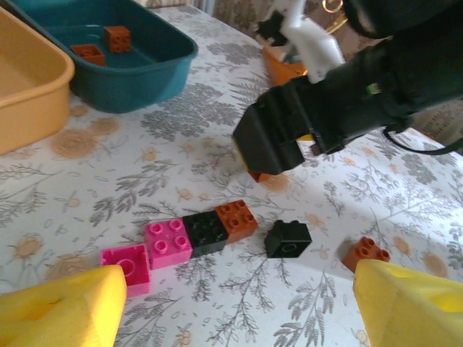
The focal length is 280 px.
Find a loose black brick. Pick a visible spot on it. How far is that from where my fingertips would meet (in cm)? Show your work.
Where the fingertips would meet: pixel (239, 276), depth ≈ 9.4 cm
Loose black brick: pixel (287, 238), depth ≈ 24.0 cm
Forward = object depth - fingertip depth = 24.0 - 9.4 = 14.6 cm
Right of the fingertips ≈ 4.4 cm
Down from the fingertips ≈ 2.1 cm
Straight-line distance = sqrt(forward^2 + right^2 + down^2) = sqrt(14.6^2 + 4.4^2 + 2.1^2) = 15.4 cm
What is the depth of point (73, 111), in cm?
32.4
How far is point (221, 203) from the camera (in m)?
0.290
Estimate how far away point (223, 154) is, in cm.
34.2
